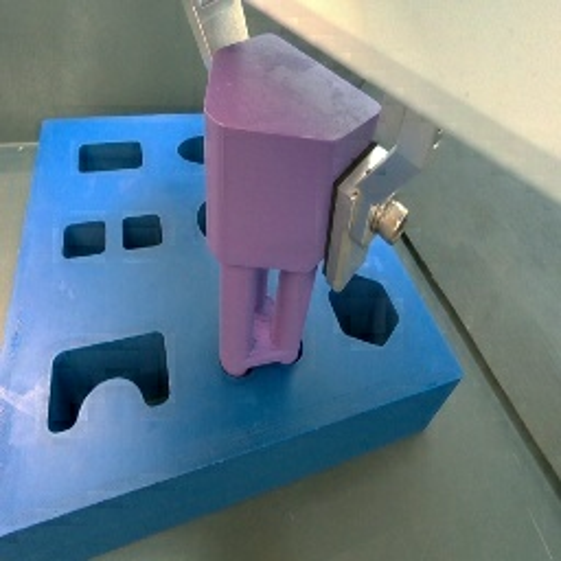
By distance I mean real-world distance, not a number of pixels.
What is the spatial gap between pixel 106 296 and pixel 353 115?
144 millimetres

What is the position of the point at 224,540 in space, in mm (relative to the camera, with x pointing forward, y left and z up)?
(175, 25, -100)

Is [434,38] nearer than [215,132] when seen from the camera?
Yes

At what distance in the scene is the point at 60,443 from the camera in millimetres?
140

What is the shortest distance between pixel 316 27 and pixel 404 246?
266 mm

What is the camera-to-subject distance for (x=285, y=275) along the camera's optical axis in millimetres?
141

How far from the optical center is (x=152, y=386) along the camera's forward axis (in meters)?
0.195

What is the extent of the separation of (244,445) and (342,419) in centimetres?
4.9

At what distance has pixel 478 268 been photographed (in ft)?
0.914

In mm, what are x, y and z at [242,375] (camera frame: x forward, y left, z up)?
(169, 16, -35)

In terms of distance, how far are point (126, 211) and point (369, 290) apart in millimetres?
162

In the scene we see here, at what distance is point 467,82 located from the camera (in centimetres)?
6.5

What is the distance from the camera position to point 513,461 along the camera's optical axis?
0.723 feet

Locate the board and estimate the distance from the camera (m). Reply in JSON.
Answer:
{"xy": [242, 428], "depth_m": 0.155}

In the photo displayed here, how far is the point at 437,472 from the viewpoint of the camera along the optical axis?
210mm

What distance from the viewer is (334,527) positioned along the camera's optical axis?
0.186 meters

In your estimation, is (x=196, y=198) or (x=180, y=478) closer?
(x=180, y=478)

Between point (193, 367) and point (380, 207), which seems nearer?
point (380, 207)
